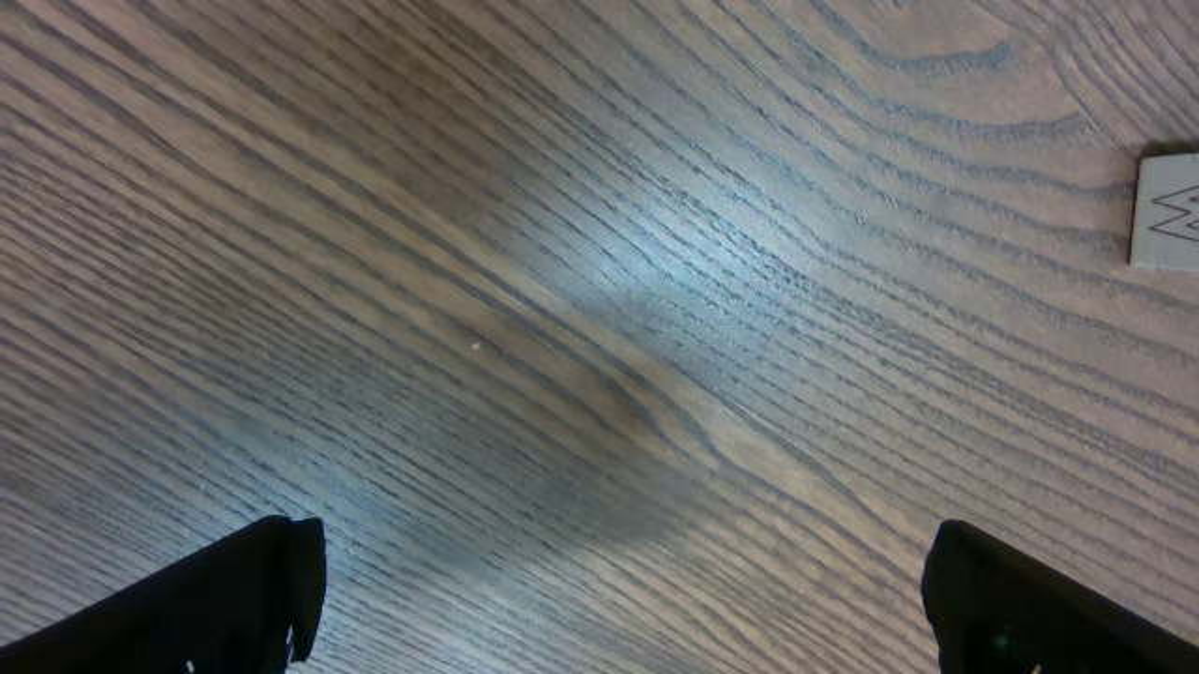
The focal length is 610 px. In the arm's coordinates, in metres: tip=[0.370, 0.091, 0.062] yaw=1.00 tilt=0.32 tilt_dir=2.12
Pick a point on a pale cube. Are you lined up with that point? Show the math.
Pale cube: at (1166, 210)
Spot straight below the gripper: (561, 422)
Offset right in the picture ≈ 0.164 m
Offset up in the picture ≈ 0.057 m
Picture right, in the arm's axes = (cos(yaw), sin(yaw)) = (cos(1.00), sin(1.00)) = (0.540, 0.841)
Picture up, in the arm's axes = (-sin(yaw), cos(yaw)) = (-0.841, 0.540)
Move = offset right · picture right + offset up · picture up = 0.164 · (0.540, 0.841) + 0.057 · (-0.841, 0.540) = (0.041, 0.169) m
Target = tip + move = (0.370, 0.091) + (0.041, 0.169) = (0.411, 0.260) m
Length of the move = √(0.041² + 0.169²) = 0.174 m
Lined up (within 0.02 m)? 0.174 ≥ 0.02, so no
